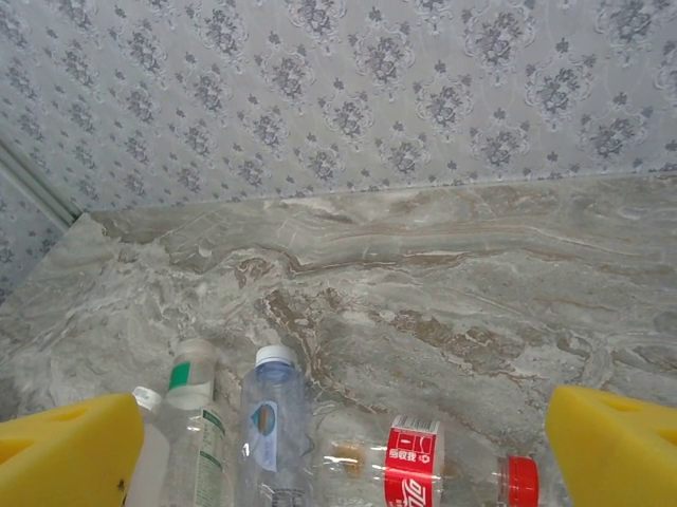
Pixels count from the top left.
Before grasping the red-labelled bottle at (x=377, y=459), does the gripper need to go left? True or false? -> false
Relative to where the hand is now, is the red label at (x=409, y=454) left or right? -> Pretty sure it's right.
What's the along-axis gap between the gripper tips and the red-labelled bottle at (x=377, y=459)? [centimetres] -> Close to 15.7cm.
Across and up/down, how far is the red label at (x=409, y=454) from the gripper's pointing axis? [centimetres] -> You'd move 4.5cm right and 16.0cm down.
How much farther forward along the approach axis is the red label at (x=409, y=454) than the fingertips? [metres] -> 0.116m.
